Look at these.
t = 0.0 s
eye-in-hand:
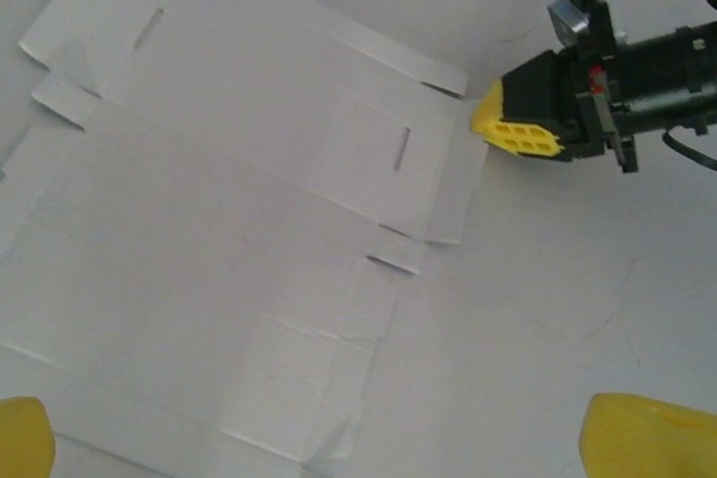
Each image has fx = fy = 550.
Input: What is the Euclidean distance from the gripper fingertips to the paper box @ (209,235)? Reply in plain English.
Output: The paper box @ (209,235) lies roughly 245 mm from the fingertips.
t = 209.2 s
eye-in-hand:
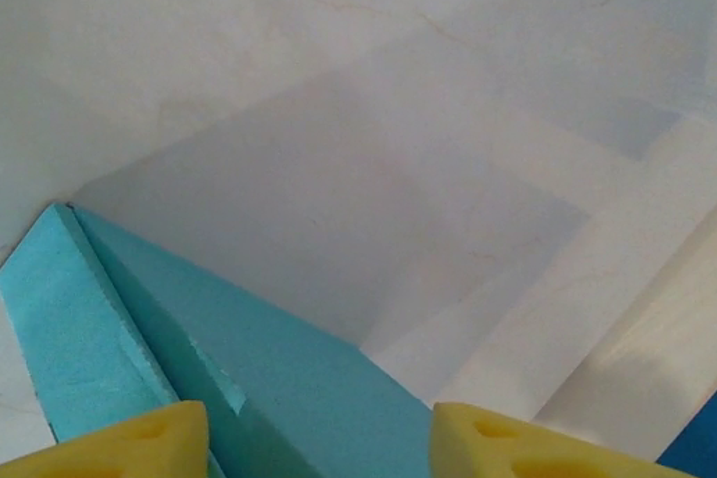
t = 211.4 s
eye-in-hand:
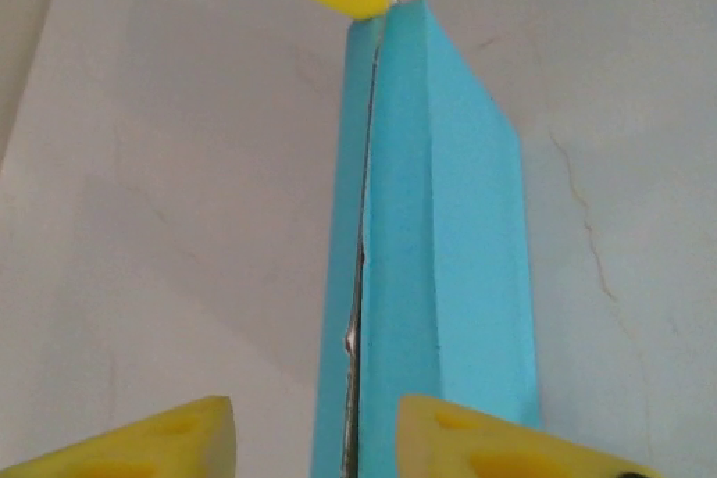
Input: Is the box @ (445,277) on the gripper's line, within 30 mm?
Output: No.
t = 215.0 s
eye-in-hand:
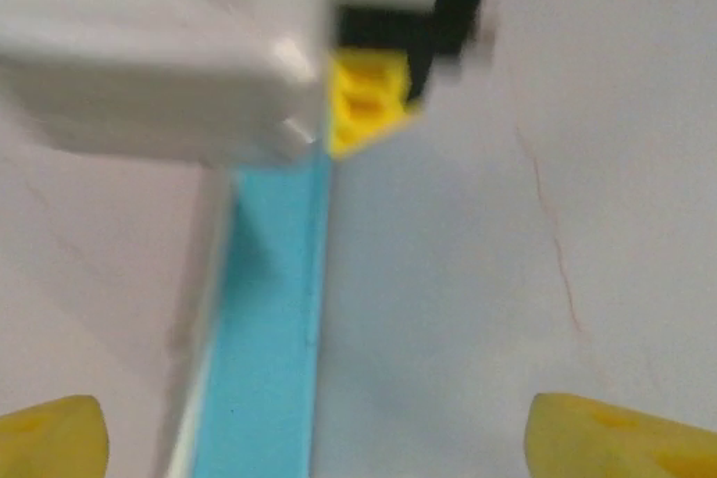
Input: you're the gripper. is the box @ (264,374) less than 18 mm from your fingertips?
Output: No.
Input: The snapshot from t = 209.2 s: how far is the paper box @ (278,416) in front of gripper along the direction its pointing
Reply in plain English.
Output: For the fingertips to be even with the paper box @ (278,416), the arm must advance 7 mm.
